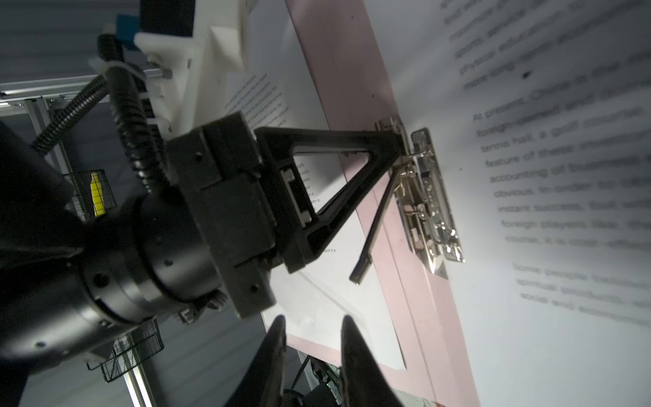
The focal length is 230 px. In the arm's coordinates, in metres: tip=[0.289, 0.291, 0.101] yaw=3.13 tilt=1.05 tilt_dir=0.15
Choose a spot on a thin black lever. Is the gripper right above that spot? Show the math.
Thin black lever: at (378, 226)
Where the gripper would land: (442, 246)
Error right in the image ≈ -0.029 m
Error up in the image ≈ 0.004 m
Image right, in the arm's axes = (cos(yaw), sin(yaw)) = (cos(3.13), sin(3.13)) = (-1.000, 0.012)
Image up, in the arm's axes = (-sin(yaw), cos(yaw)) = (-0.012, -1.000)
Move = error right · image right + error up · image up = -0.029 · (-1.000, 0.012) + 0.004 · (-0.012, -1.000) = (0.029, -0.004) m
New position = tip + move = (0.289, 0.291) + (0.029, -0.004) = (0.318, 0.287) m
Distance to move = √(0.029² + (-0.004)²) = 0.029 m
Lined up (within 0.02 m)? 0.029 ≥ 0.02, so no
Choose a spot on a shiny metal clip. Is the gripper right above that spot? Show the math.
Shiny metal clip: at (428, 197)
Where the gripper would land: (442, 246)
Error right in the image ≈ -0.016 m
Error up in the image ≈ 0.023 m
Image right, in the arm's axes = (cos(yaw), sin(yaw)) = (cos(3.13), sin(3.13)) = (-1.000, 0.012)
Image up, in the arm's axes = (-sin(yaw), cos(yaw)) = (-0.012, -1.000)
Move = error right · image right + error up · image up = -0.016 · (-1.000, 0.012) + 0.023 · (-0.012, -1.000) = (0.016, -0.023) m
New position = tip + move = (0.289, 0.291) + (0.016, -0.023) = (0.305, 0.268) m
Distance to move = √(0.016² + (-0.023)²) = 0.028 m
Lined up (within 0.02 m)? 0.028 ≥ 0.02, so no
